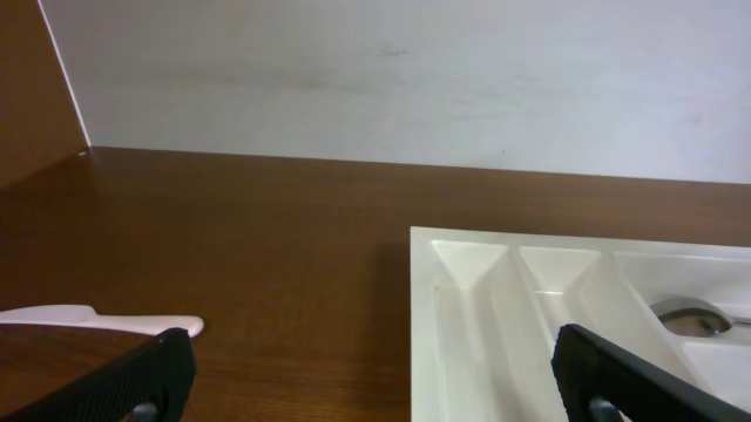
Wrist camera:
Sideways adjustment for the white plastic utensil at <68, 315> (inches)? 10.3in left
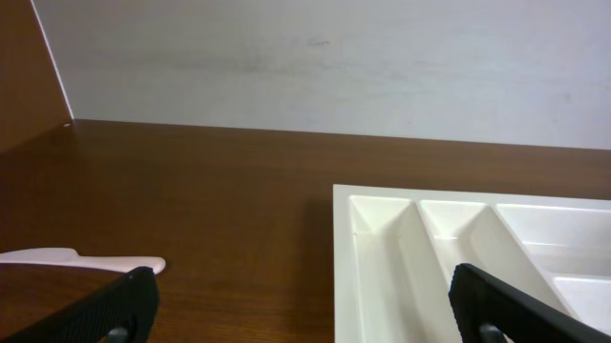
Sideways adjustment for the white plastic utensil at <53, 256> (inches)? 10.4in left
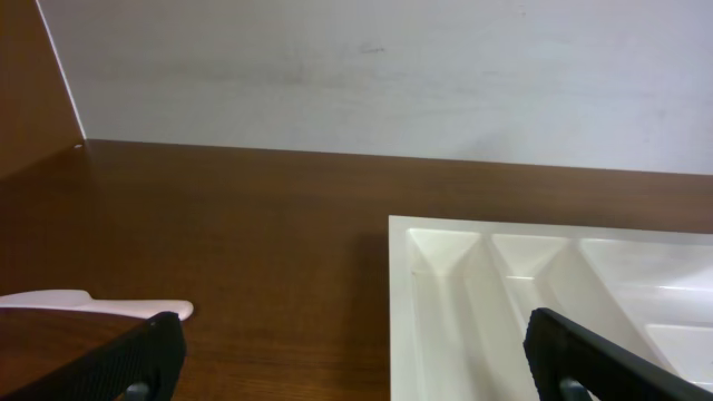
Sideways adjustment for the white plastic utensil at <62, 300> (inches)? 10.4in left
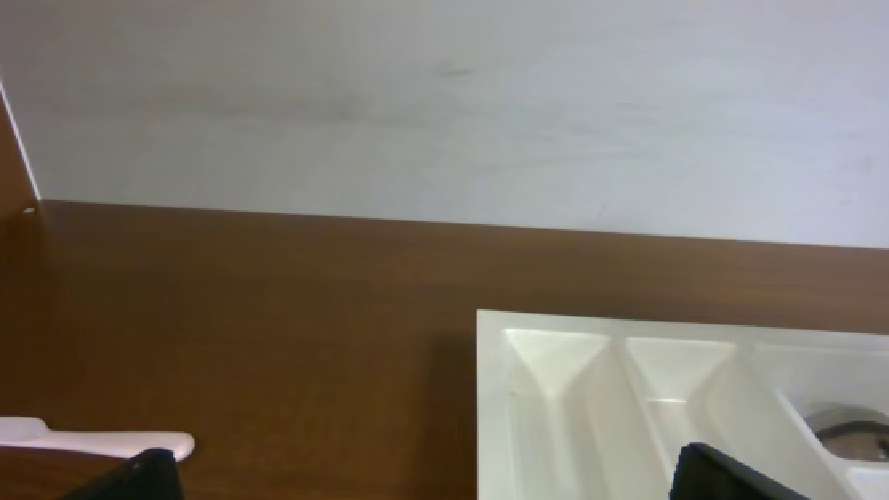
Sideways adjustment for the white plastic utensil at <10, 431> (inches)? 10.3in left
